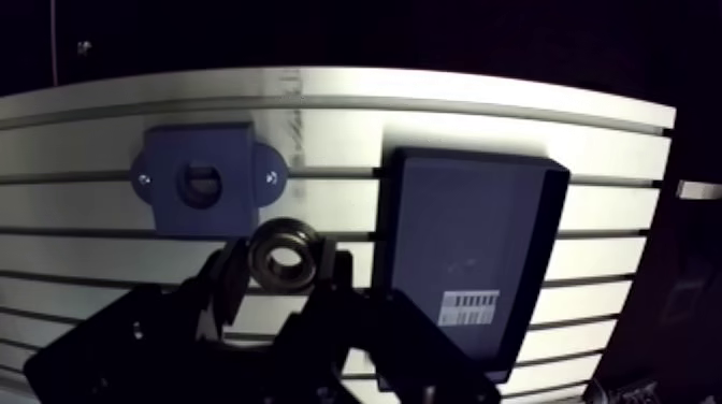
the spot at pixel 520,91 vs the spot at pixel 630,72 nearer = the spot at pixel 520,91
lens-to-spot at pixel 493,100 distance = 274 millimetres
sensor-to-spot at pixel 263,274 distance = 177 millimetres
camera depth of the spot at pixel 641,107 = 281 millimetres
depth of the spot at pixel 13,217 = 282 millimetres
viewer distance to the spot at pixel 175,78 = 253 millimetres
